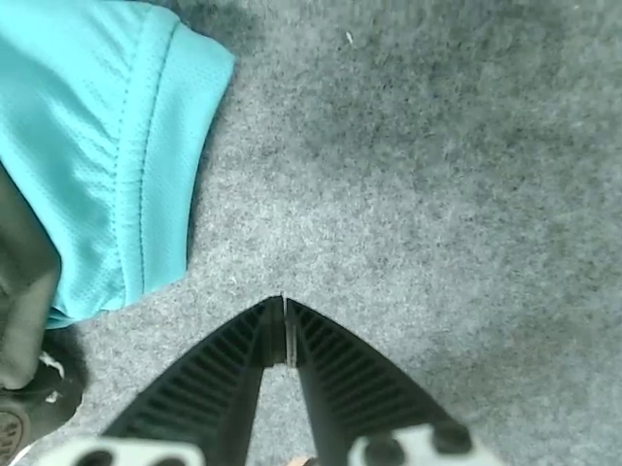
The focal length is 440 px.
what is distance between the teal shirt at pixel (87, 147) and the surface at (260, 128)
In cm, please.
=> about 6 cm
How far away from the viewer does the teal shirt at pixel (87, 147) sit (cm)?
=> about 12 cm
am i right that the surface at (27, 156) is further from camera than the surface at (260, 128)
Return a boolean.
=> false
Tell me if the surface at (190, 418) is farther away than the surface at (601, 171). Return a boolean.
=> false
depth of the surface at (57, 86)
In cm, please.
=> about 12 cm
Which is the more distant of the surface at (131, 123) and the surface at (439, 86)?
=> the surface at (439, 86)
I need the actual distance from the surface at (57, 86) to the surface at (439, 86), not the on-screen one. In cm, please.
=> about 12 cm
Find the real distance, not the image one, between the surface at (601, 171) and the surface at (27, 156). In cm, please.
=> about 19 cm
